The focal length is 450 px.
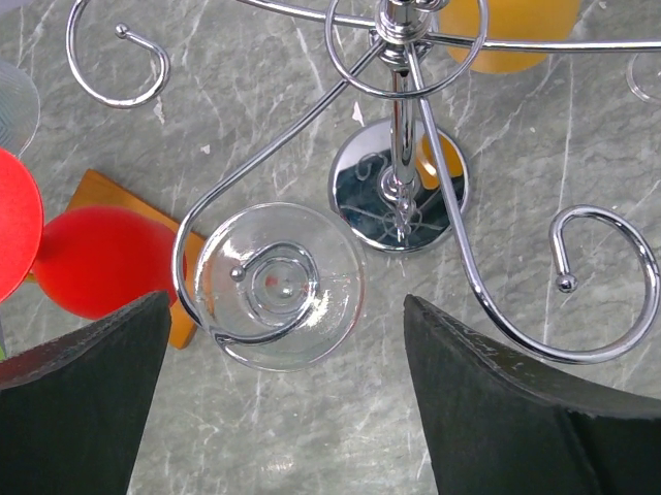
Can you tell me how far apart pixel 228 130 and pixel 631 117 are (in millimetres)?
415

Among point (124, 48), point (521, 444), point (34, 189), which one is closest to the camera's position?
point (521, 444)

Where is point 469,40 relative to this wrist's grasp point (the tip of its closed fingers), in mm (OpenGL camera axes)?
(65, 93, -15)

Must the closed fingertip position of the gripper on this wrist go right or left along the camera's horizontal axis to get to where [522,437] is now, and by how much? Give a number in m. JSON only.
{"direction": "right", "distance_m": 0.044}

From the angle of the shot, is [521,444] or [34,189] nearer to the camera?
[521,444]

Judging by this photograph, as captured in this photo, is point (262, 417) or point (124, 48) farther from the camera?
point (124, 48)

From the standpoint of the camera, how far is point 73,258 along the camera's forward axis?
0.237 metres

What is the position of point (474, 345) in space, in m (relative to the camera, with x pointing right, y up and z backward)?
(0.032, -0.022, -0.100)

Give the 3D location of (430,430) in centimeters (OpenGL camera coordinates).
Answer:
(2.6, -4.7, -11.6)

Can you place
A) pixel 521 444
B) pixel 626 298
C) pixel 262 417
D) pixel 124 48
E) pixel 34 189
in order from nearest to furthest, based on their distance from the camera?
1. pixel 521 444
2. pixel 34 189
3. pixel 626 298
4. pixel 262 417
5. pixel 124 48

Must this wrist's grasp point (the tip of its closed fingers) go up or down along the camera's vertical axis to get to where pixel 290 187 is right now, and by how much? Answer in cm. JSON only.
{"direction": "up", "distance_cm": 8.5}

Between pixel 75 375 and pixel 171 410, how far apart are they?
1.529 ft

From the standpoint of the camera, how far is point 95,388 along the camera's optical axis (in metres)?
0.093

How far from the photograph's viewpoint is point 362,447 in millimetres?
468

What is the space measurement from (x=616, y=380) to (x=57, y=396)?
492mm

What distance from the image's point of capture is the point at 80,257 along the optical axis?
24.0 cm

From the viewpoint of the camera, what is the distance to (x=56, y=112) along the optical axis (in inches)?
21.54

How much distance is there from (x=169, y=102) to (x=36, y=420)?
51.5 cm

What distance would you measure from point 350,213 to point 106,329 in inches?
14.69

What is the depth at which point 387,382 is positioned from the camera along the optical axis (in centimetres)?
46.8

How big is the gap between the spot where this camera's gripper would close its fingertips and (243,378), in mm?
375

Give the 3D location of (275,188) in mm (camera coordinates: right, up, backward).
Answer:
(-63, 66, -498)

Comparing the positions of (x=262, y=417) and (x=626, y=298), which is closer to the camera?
(x=626, y=298)

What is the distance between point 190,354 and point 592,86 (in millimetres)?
509

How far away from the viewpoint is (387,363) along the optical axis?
1.540 feet

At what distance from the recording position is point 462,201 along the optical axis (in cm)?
45.1

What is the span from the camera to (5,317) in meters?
0.542
